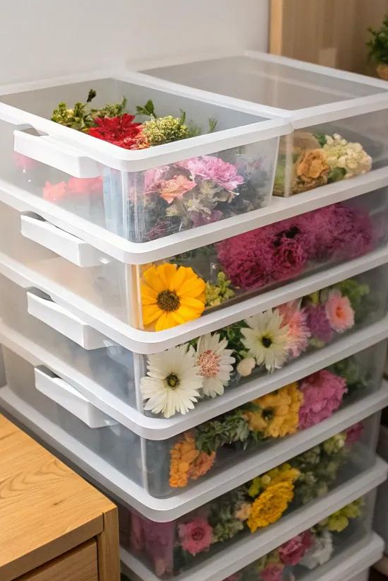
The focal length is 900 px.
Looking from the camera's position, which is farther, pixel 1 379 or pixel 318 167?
pixel 1 379

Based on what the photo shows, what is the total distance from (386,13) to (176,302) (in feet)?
2.98

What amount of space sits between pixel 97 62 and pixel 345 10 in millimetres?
512

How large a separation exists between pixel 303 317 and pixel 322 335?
0.06 metres

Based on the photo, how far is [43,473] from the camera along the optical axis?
111 centimetres

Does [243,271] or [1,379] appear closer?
[243,271]

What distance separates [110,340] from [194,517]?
0.28 m

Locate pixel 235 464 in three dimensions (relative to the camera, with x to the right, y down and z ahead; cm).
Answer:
(6, 24, 121)

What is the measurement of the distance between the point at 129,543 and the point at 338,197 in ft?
1.83

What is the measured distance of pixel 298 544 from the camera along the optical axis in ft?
4.45

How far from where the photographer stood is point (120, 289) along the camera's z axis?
3.50ft

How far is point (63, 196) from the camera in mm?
1119

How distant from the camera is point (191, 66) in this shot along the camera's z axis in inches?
55.3

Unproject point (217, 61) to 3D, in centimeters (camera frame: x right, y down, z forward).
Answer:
(4, -37, 145)

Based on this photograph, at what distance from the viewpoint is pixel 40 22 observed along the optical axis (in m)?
1.26

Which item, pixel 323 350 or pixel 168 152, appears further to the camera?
pixel 323 350

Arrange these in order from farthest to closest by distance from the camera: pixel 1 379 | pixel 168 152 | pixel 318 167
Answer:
pixel 1 379 → pixel 318 167 → pixel 168 152

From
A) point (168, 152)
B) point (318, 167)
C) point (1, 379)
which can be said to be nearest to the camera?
point (168, 152)

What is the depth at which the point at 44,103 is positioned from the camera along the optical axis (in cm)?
127

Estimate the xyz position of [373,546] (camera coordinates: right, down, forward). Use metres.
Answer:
(0.30, 0.43, 1.49)

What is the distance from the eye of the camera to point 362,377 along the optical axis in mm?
1392

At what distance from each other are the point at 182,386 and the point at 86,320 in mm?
144

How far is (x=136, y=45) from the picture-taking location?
1.39 metres
